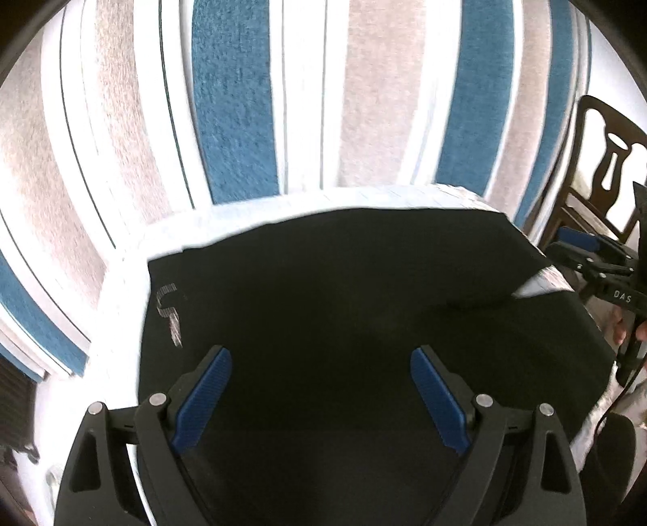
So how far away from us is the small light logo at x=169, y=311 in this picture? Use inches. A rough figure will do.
8

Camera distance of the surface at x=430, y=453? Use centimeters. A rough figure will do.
12

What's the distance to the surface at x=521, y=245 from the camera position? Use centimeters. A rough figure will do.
30

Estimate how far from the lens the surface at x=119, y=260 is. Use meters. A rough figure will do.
0.28

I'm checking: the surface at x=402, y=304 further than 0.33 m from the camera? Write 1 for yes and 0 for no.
0

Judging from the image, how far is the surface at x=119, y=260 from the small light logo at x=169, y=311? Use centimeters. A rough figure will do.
18

